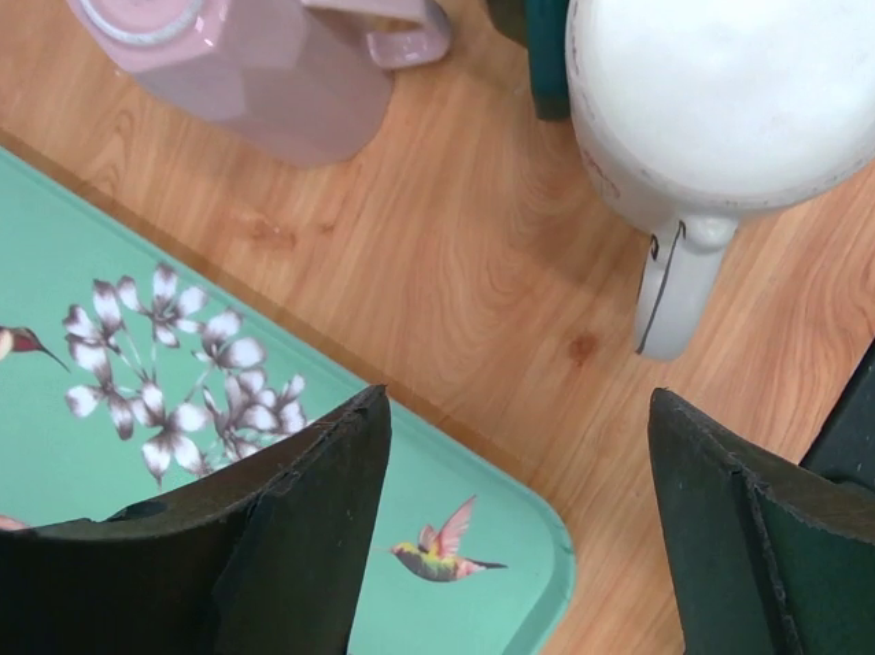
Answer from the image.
Prompt: Answer true or false: in the wrist camera view, the gripper is to the left of the pink mug located at <272, 65>.
Response: False.

Prompt: To place a caption next to the white mug located at <745, 96> inside the gap between the white mug located at <745, 96> and the gripper, should it sit to the left or right of the white mug located at <745, 96>?
Response: Left.

Prompt: Of the white mug located at <745, 96> and the pink mug located at <272, 65>, how many sit further left in the photo than the pink mug located at <272, 65>: none or one?
Response: None.

